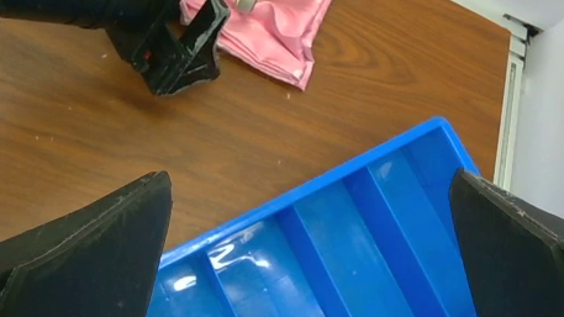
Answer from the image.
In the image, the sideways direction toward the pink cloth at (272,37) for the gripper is left.
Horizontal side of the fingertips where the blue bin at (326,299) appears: right
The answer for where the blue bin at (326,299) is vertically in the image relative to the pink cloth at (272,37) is down.
